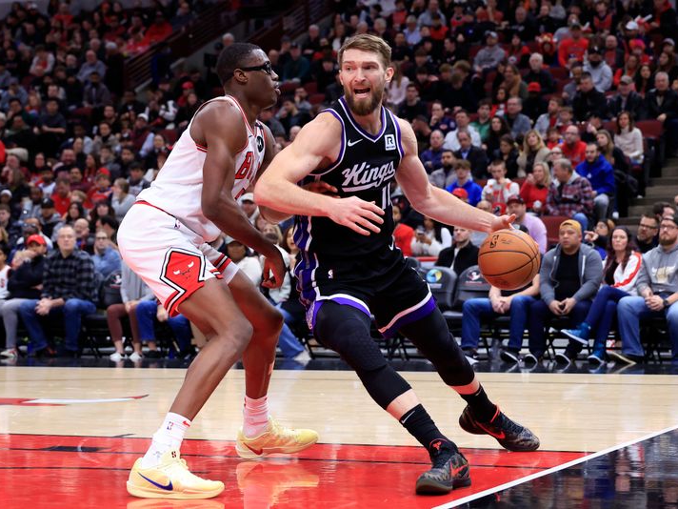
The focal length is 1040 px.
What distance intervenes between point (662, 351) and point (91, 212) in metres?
7.47

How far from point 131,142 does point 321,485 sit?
45.9 ft

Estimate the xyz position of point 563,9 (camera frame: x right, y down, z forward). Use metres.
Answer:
(3.42, -3.74, 15.92)

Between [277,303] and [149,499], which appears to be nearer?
[149,499]

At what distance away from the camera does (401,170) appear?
4.26m

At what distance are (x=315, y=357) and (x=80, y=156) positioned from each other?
822 centimetres

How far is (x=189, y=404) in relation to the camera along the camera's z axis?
150 inches

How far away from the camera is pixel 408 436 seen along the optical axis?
497 centimetres

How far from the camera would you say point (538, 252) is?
4547mm

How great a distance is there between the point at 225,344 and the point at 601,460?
152cm

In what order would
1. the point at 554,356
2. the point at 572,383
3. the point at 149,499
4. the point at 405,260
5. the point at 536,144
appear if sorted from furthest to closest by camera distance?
the point at 536,144 → the point at 554,356 → the point at 572,383 → the point at 405,260 → the point at 149,499

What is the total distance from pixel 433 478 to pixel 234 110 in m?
1.61

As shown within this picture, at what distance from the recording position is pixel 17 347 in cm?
1204

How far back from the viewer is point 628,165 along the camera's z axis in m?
12.2

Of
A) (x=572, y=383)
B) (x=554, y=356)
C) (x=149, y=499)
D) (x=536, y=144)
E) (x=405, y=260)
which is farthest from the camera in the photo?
(x=536, y=144)

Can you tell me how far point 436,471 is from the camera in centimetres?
353

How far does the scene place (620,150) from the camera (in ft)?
39.5

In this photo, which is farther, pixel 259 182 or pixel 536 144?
pixel 536 144

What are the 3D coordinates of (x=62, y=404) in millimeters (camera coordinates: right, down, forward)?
(-1739, 943, 6528)

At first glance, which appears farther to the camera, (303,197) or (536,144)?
(536,144)

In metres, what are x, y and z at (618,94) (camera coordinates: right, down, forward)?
(3.54, -2.02, 13.25)

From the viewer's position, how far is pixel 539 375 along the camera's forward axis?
8.21 meters

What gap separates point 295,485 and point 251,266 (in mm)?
6787
